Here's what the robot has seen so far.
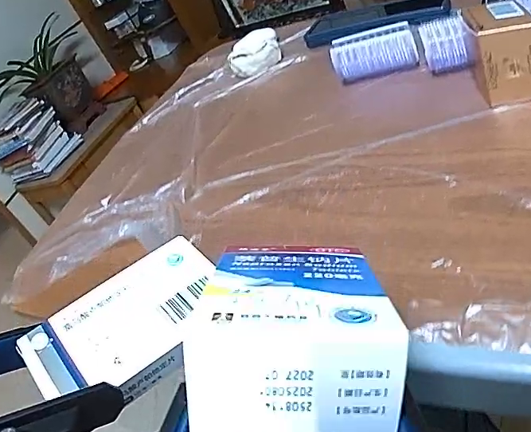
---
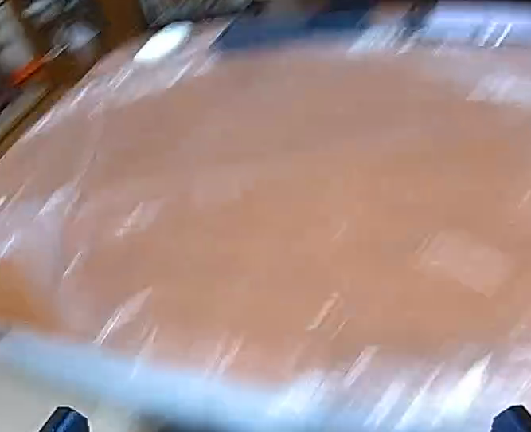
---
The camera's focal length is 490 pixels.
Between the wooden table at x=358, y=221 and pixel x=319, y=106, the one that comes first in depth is the wooden table at x=358, y=221.
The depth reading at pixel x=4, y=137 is 1564 mm.
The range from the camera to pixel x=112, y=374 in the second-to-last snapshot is 179 mm.
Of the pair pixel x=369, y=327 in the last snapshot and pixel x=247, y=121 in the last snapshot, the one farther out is pixel x=247, y=121 in the last snapshot.
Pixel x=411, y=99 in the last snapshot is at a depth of 343 mm.
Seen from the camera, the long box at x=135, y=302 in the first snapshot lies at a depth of 204 mm.
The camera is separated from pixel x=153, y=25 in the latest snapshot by 1722 mm.
